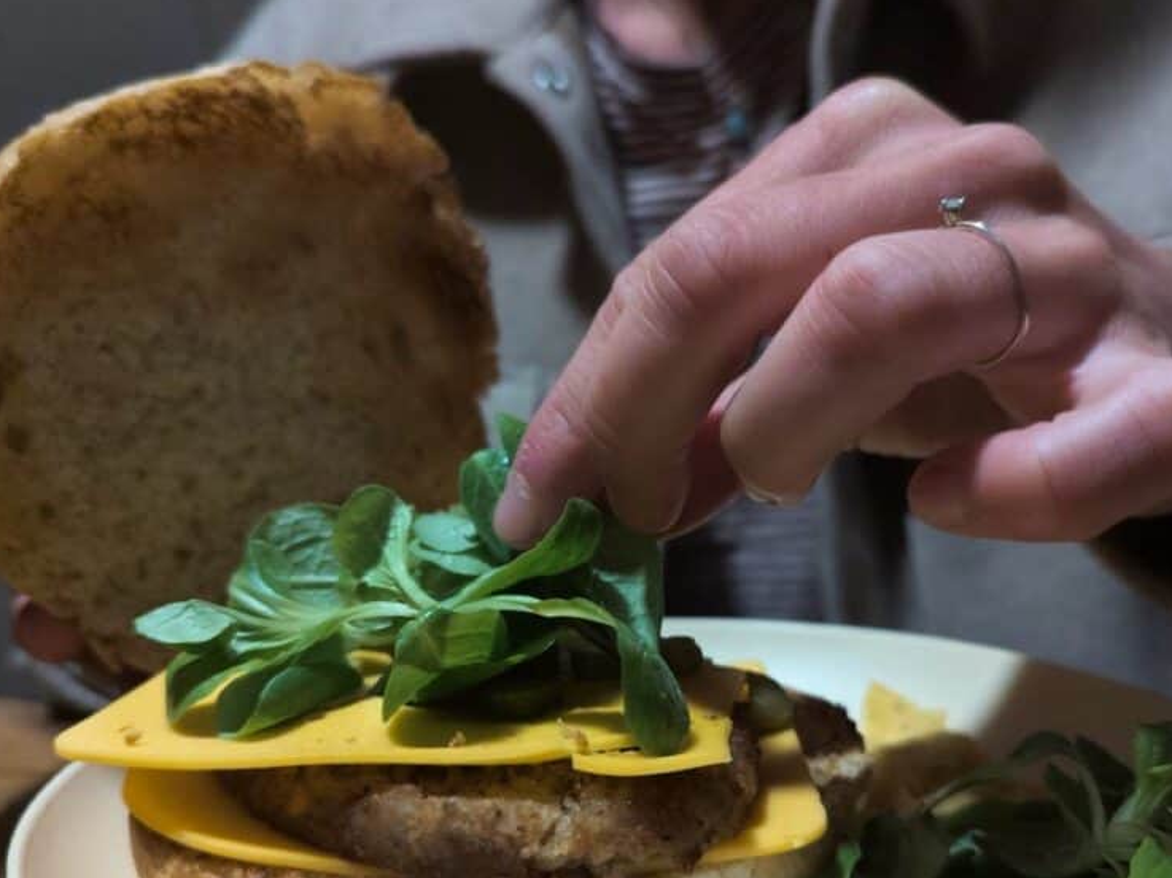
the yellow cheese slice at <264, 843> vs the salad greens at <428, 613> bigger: the yellow cheese slice
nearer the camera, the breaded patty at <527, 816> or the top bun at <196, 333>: the breaded patty
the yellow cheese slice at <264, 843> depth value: 0.290 metres
